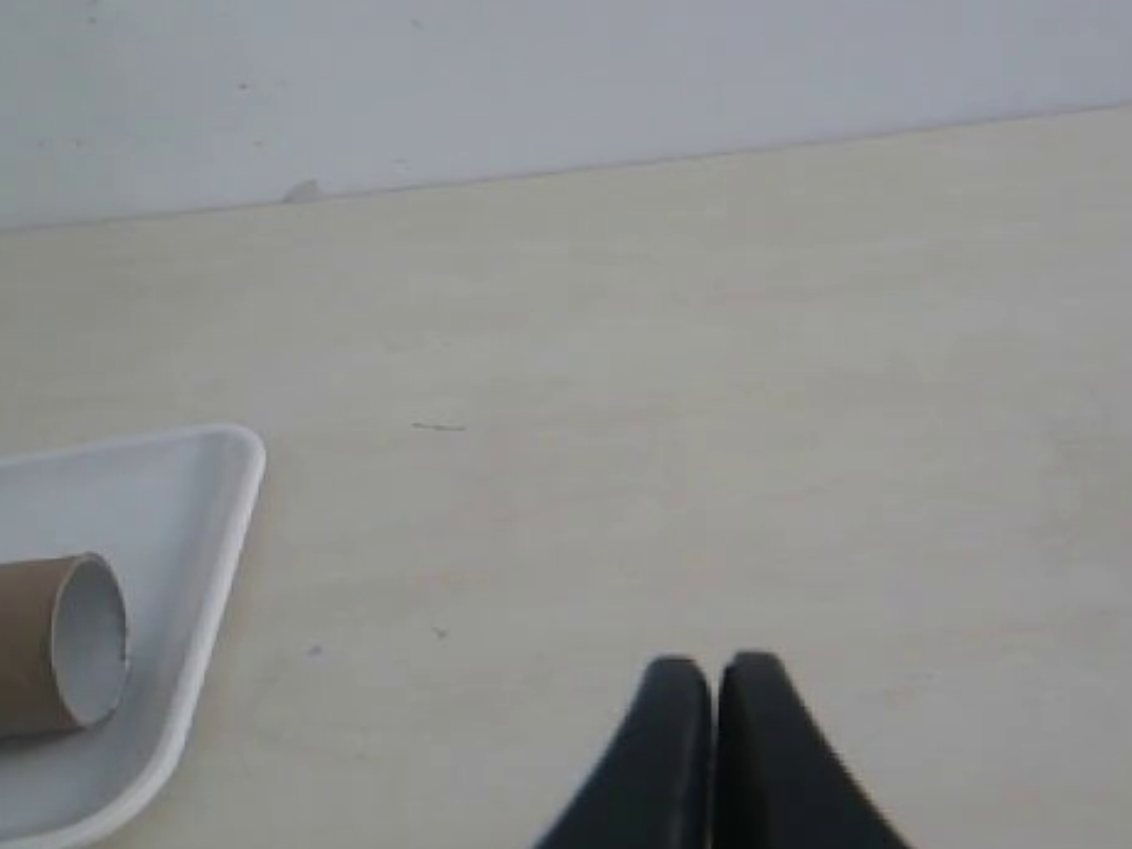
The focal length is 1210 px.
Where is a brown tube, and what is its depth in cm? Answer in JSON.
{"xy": [33, 636], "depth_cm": 32.8}
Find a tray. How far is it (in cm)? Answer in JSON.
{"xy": [166, 500], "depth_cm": 45.1}
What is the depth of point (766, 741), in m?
0.097
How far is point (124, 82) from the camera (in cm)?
63.8
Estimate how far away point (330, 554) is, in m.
0.419
